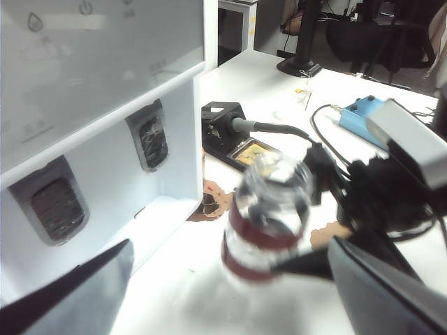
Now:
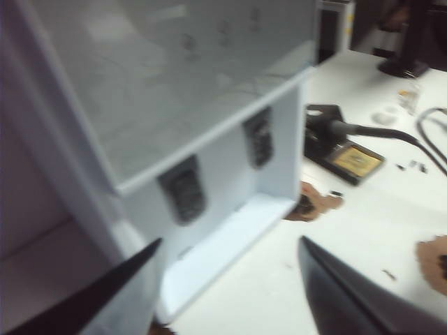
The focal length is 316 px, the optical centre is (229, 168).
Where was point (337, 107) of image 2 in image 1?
[238, 104]
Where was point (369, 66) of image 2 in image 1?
[269, 66]
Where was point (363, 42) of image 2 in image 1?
[267, 44]
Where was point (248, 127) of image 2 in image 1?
[134, 125]
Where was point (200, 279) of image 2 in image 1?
hidden
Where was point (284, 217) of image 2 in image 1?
[187, 218]
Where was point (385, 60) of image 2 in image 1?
[283, 60]
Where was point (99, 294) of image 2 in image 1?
on the gripper
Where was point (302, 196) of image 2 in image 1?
[206, 195]
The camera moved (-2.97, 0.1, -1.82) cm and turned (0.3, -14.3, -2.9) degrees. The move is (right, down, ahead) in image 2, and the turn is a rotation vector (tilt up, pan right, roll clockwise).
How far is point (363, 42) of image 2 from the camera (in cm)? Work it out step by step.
Same point in image 1: (267, 44)
Lens distortion: small
With the camera's turn undone = (267, 44) rotated by (-0.3, 14.3, 2.9) degrees = (358, 42)
Shift in x = 358 - 363 = -5 px, too small to triangulate
Depth by eye ~ 216.2 cm
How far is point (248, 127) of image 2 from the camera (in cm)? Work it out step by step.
Same point in image 1: (134, 125)
Lens distortion: small
With the camera's turn undone = (134, 125) rotated by (-0.3, 14.3, 2.9) degrees = (218, 126)
Shift in x = 218 - 248 = -30 px
Pixels from centre = 218 - 229 = -11 px
Depth = (focal length * move right - pixels from centre * move ahead) / shift = (316 * (-2.97) - (-11) * (-1.82)) / (-30) = (-938.52 - 20.02) / (-30) = -958.54 / (-30) = 32.0 cm
